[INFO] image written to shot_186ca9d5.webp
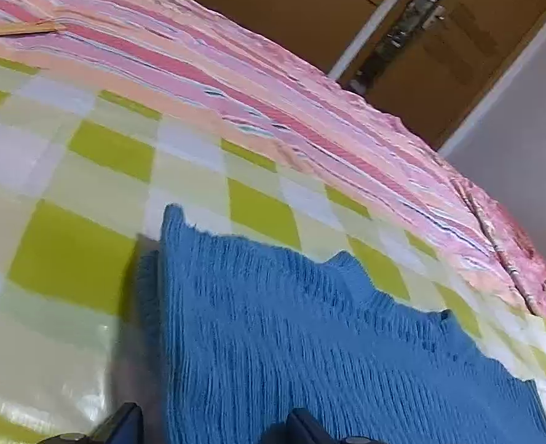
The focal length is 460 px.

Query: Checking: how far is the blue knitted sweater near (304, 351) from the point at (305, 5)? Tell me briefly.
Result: The distance is about 205.3 cm.
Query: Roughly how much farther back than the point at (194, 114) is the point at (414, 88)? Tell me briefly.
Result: Around 226.2 cm, I think.
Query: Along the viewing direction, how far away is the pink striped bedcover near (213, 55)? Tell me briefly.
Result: About 63.7 cm from the camera.
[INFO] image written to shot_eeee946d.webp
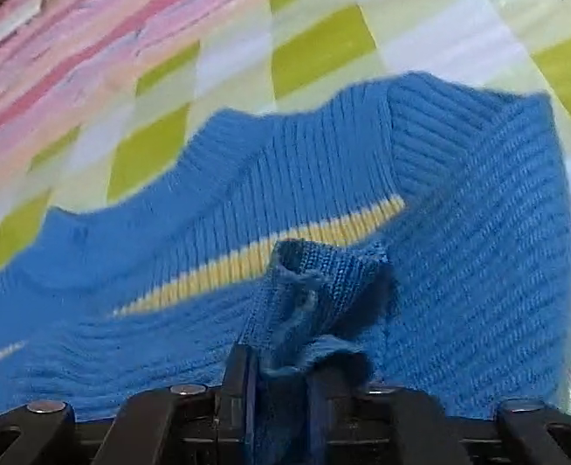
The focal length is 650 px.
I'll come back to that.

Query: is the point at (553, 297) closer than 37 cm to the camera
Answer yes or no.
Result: yes
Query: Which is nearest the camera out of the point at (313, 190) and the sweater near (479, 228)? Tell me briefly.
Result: Should be the sweater near (479, 228).
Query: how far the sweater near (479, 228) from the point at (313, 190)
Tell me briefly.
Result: I'd say 7.8 cm.
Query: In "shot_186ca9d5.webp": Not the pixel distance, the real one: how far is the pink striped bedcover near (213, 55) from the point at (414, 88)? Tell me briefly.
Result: My estimate is 233.4 cm.
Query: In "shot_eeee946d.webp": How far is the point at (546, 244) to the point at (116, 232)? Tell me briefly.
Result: Around 19.8 cm, point to point.
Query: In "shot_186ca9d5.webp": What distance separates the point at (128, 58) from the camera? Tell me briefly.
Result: The point at (128, 58) sits about 46.4 cm away.
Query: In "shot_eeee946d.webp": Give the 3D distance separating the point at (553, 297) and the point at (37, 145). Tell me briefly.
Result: ~43.9 cm
